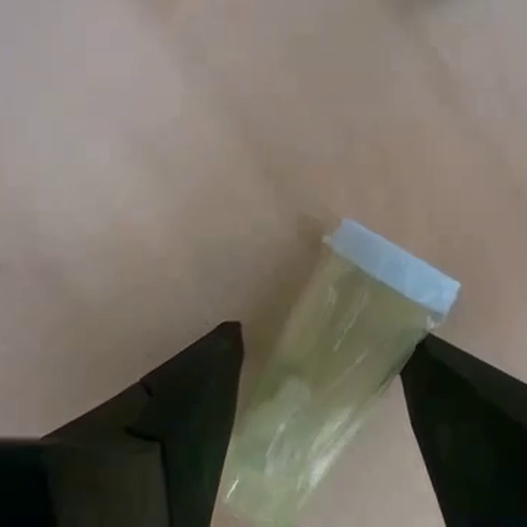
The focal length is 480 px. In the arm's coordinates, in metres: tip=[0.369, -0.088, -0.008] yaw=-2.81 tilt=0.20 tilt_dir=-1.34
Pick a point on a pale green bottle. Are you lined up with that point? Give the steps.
Pale green bottle: at (354, 352)
Where the gripper would land: (321, 350)
Gap right in the picture ≈ 0.006 m
Gap up in the picture ≈ 0.003 m
Picture right, in the arm's axes = (cos(yaw), sin(yaw)) = (cos(-2.81), sin(-2.81)) = (-0.946, -0.326)
Picture up, in the arm's axes = (-sin(yaw), cos(yaw)) = (0.326, -0.946)
Move = gap right · picture right + gap up · picture up = 0.006 · (-0.946, -0.326) + 0.003 · (0.326, -0.946) = (-0.005, -0.005) m
Goal = tip + move = (0.369, -0.088) + (-0.005, -0.005) = (0.364, -0.093) m
Distance to move = √((-0.005)² + (-0.005)²) = 0.007 m
Lined up (within 0.02 m)? 0.007 < 0.02, so yes
